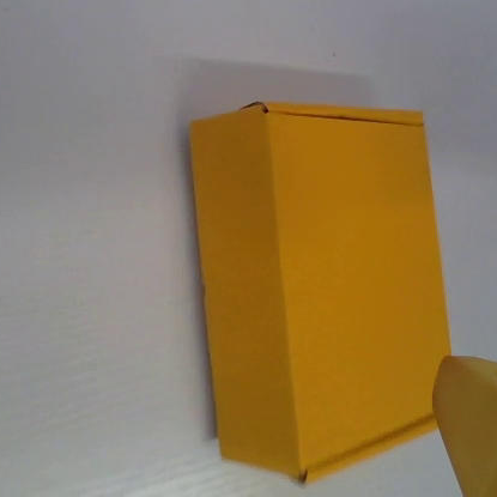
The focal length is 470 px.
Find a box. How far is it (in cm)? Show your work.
Location: (328, 332)
Edge pixels: (304, 105), (342, 466)
Size in the image = √((342 − 304)² + (466 − 105)²) = 363 px
True size ≈ 14.3 cm
Distance from the camera = focal length × true size / size in the image = 470 × 14.3 / 363 = 18.5 cm
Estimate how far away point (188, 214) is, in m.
0.216
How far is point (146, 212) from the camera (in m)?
0.206
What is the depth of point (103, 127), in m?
0.201
